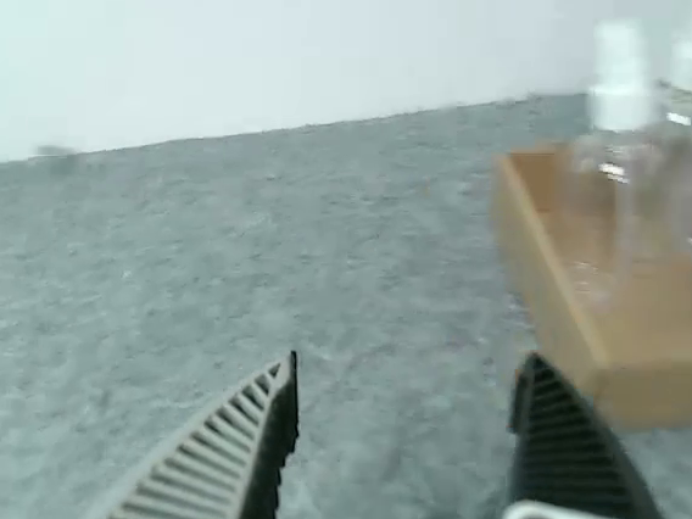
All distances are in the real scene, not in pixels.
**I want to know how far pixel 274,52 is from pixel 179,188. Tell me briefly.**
Roughly 5.2 inches.

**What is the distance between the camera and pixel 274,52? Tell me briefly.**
Around 16.6 inches.

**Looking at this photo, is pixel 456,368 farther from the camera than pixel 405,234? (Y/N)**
N

